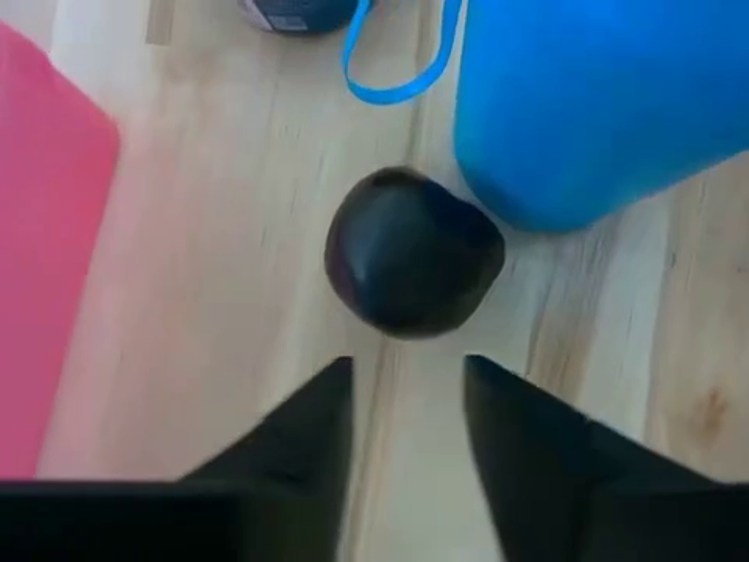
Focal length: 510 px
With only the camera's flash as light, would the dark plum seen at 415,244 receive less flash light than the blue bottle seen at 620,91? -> Yes.
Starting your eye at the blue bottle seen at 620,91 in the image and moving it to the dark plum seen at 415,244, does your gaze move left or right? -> Left.
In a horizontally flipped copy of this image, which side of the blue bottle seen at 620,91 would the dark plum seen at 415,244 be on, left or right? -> Right.
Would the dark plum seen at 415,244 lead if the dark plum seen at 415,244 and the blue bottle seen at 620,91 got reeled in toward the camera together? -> No.
